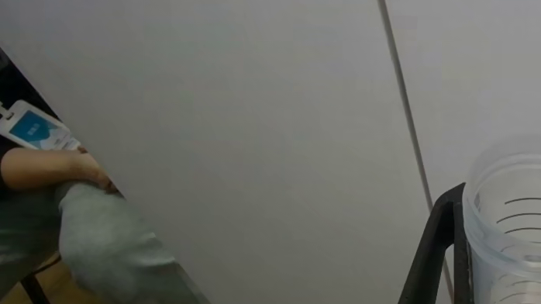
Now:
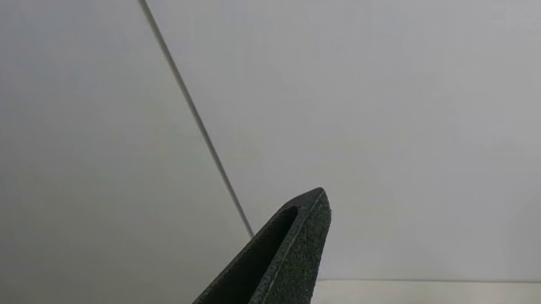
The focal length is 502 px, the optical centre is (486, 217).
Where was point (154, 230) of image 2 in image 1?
[326, 190]
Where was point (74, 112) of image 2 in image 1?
[268, 61]
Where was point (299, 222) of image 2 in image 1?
on the gripper
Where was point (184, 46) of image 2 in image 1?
out of view
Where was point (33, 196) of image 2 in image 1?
[216, 141]
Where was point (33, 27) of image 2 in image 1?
out of view
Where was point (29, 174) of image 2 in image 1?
[215, 119]
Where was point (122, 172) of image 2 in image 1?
[306, 129]
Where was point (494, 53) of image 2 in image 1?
out of view
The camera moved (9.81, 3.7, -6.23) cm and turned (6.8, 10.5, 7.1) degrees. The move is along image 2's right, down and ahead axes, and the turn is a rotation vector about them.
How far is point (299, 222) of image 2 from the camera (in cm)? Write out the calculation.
Match in image 1: it moves with the camera, so can't triangulate
Depth by eye ≈ 10.4 cm
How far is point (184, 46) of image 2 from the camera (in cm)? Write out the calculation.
Match in image 1: out of view, so can't triangulate
Depth by eye ≈ 34.9 cm
